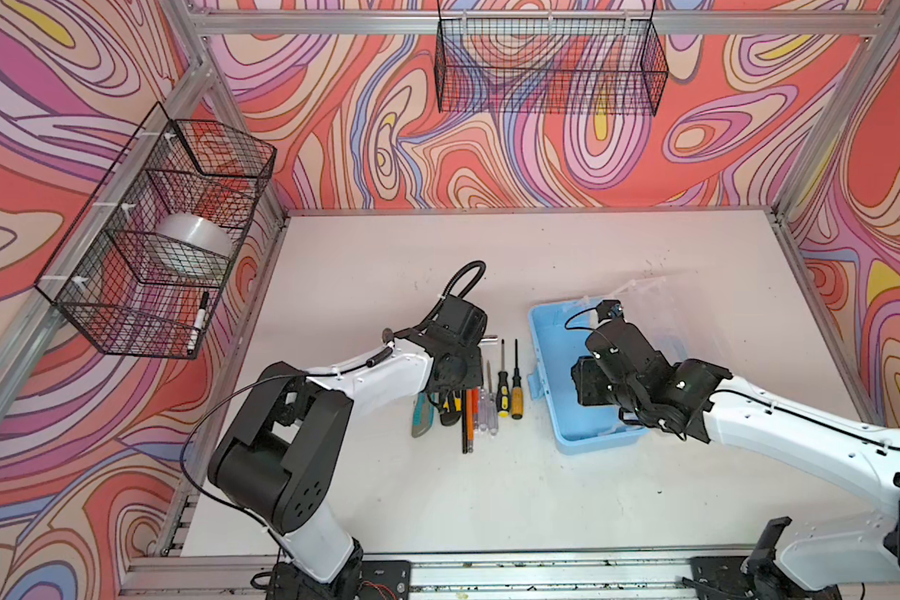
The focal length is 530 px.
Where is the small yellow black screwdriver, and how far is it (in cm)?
(503, 377), 95.7 cm
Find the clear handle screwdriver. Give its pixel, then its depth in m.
(488, 403), 0.925 m
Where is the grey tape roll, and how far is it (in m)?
(186, 245), 0.707 m
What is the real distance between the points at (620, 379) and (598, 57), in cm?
64.6
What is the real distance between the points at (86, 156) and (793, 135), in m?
1.261
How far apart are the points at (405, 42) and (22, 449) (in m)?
0.813
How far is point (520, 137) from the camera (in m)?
1.138
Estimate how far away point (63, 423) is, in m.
0.666
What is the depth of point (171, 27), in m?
0.895
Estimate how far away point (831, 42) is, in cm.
97.9
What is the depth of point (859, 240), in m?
1.012
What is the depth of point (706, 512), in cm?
82.7
